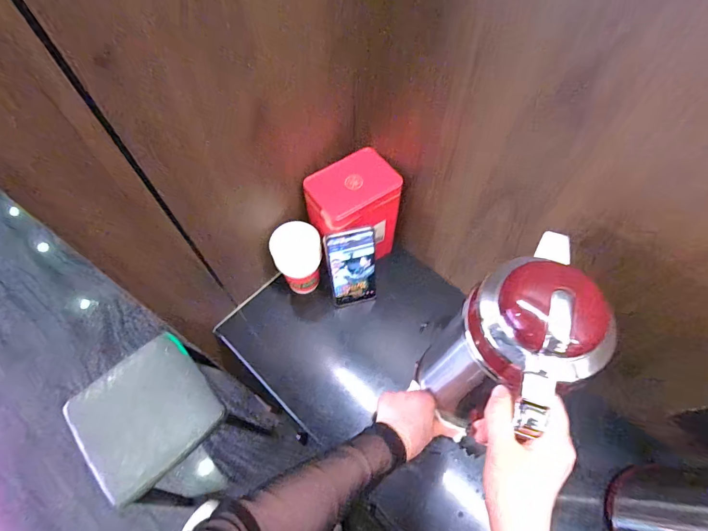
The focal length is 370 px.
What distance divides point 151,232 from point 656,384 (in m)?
0.68

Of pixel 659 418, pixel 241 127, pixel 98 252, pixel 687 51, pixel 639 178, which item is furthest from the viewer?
pixel 659 418

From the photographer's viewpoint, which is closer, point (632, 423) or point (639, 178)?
point (639, 178)

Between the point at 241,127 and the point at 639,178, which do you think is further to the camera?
the point at 241,127

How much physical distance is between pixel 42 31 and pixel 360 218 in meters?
0.40

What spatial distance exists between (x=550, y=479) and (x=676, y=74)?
0.32m

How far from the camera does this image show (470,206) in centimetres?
51.7

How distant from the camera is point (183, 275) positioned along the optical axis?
1.658 feet

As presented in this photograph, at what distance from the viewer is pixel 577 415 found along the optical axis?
57.7 cm

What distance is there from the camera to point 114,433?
919 millimetres

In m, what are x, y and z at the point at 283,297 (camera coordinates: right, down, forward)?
(-0.145, 0.066, 0.763)

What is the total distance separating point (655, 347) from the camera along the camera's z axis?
514 mm

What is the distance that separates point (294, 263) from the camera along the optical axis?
61.6 cm

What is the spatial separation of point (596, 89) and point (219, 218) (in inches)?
17.32

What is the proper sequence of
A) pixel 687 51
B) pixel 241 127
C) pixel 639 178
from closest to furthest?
pixel 687 51, pixel 639 178, pixel 241 127

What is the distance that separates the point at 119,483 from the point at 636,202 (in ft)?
3.74

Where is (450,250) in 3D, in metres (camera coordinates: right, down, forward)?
(0.161, -0.024, 0.624)

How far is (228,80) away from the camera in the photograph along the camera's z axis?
0.40 m

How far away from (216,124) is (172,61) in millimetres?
81

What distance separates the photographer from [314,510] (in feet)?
1.25

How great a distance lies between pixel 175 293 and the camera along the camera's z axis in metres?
0.51

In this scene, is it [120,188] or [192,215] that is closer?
[120,188]

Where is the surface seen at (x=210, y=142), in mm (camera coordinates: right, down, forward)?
(-161, -139, 421)
